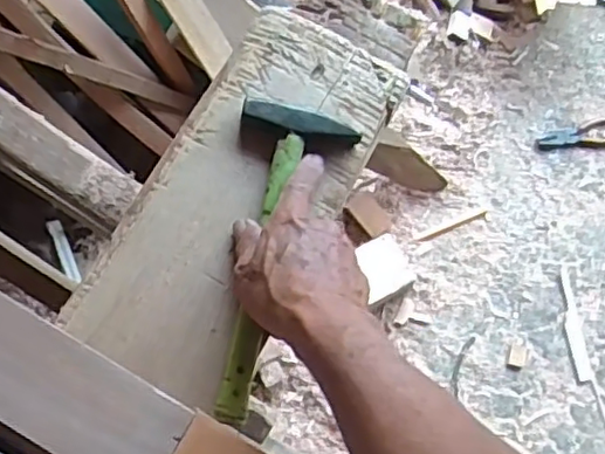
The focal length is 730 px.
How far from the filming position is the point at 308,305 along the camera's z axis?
1.422 feet

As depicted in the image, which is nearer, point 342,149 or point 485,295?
point 342,149

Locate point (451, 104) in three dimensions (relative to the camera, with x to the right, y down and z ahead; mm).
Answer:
(271, -224, 1355)

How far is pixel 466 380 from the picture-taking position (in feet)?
4.091

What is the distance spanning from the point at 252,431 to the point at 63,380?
0.327 metres

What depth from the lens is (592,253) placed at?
4.369 feet

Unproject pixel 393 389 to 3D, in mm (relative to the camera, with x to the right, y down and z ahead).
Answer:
(45, 81, 367)

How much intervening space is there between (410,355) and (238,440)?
0.843m

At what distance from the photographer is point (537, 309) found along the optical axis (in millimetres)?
1297

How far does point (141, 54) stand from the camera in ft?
3.467

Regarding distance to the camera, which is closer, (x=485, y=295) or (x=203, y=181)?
(x=203, y=181)

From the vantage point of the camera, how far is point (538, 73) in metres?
1.410

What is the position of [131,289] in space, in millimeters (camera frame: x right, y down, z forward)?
(-125, 46, 532)

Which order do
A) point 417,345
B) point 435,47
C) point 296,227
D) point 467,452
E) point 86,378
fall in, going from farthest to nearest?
point 435,47 > point 417,345 > point 296,227 > point 86,378 > point 467,452

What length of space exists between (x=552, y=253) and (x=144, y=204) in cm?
95.9

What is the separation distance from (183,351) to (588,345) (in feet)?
3.169

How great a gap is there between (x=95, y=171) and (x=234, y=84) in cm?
16.9

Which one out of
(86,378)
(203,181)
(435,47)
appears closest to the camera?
(86,378)

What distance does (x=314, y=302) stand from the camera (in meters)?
0.437

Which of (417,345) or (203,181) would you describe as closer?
(203,181)

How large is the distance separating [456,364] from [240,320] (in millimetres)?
806

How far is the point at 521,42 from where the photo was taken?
141.0 cm

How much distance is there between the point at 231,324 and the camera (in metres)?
0.530
